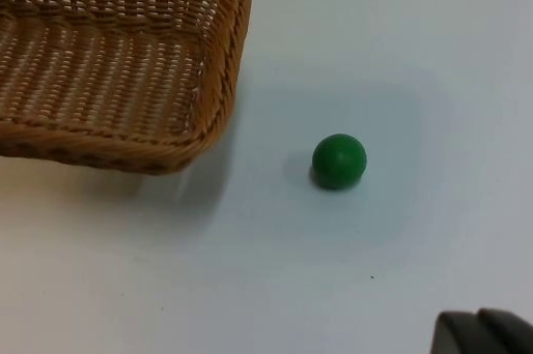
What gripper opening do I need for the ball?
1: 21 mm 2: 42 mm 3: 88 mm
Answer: 2
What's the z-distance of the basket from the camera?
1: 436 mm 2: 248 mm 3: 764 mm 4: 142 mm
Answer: 1
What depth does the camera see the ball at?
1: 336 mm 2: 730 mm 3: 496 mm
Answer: 3
